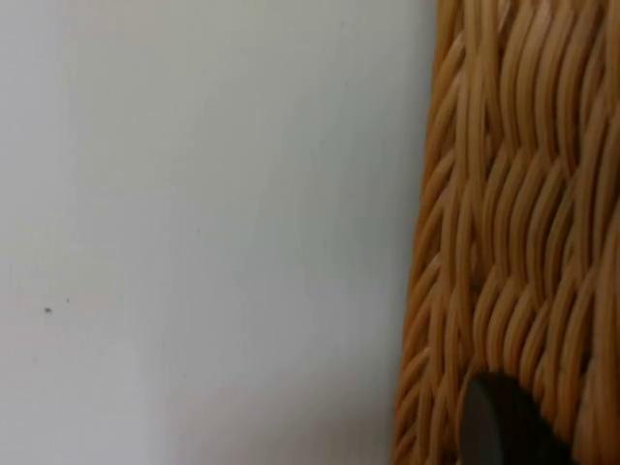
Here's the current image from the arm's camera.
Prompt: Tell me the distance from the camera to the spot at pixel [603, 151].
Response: approximately 9.5 cm

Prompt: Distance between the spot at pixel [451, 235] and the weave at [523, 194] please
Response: approximately 2.5 cm

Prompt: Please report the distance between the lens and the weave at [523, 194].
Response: approximately 10.9 cm

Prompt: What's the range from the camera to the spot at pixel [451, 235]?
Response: approximately 13.2 cm

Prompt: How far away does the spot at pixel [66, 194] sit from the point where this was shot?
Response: approximately 13.2 cm

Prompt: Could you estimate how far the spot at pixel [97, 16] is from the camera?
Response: approximately 12.9 cm

